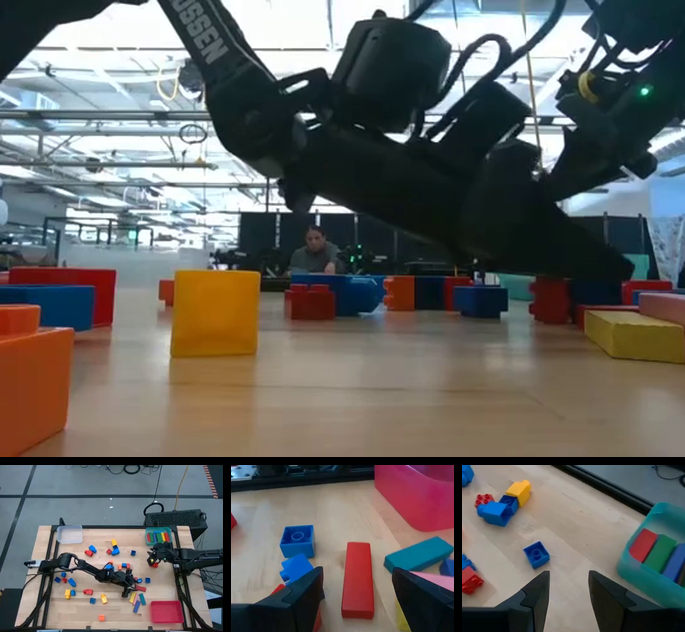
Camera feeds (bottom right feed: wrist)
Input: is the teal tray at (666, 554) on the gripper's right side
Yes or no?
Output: Yes.
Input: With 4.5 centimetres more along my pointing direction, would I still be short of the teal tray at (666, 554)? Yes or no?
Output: Yes.
